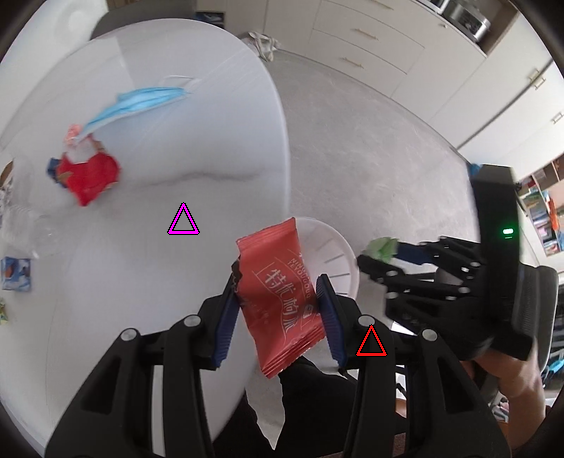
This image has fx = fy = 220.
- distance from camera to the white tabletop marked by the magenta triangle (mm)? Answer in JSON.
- {"value_mm": 208}
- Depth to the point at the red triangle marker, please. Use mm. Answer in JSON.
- {"value_mm": 63}
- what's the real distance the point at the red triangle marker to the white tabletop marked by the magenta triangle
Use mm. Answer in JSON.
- {"value_mm": 199}
